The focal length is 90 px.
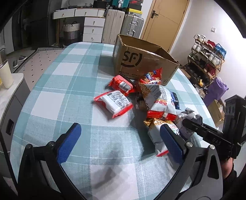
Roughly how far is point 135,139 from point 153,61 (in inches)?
10.12

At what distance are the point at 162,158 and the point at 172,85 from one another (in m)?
0.36

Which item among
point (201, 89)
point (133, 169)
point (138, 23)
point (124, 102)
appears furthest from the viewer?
point (138, 23)

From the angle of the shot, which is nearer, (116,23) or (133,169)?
(133,169)

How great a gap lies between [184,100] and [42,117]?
53.1 cm

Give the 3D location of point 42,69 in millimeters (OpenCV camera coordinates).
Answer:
(-1186, -415, 1018)

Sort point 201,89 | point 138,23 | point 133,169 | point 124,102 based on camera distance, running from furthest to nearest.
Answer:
point 138,23 > point 201,89 > point 124,102 > point 133,169

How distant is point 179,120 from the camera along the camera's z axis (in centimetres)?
22.3

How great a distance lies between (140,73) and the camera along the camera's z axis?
13.61 inches

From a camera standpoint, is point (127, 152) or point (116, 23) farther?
point (116, 23)

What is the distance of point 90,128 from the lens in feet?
0.64

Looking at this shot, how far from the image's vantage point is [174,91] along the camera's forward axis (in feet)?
1.29

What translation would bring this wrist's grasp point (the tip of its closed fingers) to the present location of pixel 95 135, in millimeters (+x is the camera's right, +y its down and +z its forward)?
(-55, 48, 58)

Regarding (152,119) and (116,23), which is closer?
(152,119)

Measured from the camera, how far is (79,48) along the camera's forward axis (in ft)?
1.52

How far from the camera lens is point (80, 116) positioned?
21.0 centimetres

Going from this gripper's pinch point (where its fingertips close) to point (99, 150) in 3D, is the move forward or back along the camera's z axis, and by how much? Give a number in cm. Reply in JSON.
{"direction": "forward", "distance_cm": 3.8}

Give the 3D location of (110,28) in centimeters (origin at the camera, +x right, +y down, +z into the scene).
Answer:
(-21.6, -142.2, 158.5)

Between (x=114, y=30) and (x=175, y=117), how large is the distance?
2044 millimetres

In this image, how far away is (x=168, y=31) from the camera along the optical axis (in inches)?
91.25

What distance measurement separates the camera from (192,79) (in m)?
1.72

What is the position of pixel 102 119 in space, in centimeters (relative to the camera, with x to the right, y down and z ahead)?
(-4.3, 5.3, 22.1)

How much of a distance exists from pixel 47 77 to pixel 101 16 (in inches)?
74.67

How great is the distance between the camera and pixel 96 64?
378 mm

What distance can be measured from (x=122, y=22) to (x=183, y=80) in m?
1.81

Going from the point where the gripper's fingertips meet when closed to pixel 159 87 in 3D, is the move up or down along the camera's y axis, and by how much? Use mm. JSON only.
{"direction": "up", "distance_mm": 59}

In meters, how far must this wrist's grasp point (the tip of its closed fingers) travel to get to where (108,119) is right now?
0.10
